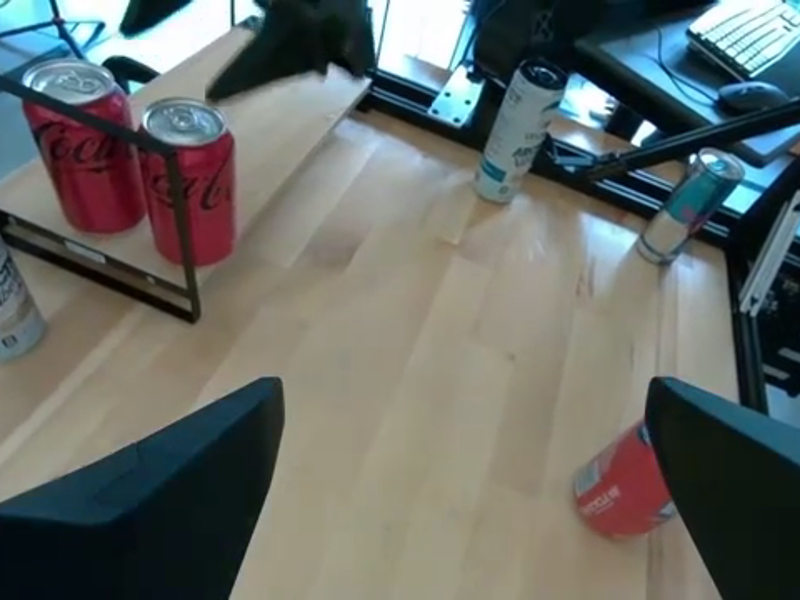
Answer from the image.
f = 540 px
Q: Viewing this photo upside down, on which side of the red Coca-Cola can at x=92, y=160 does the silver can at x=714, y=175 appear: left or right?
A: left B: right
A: A
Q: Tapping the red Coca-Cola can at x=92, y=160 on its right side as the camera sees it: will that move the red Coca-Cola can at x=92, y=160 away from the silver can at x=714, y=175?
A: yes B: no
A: A
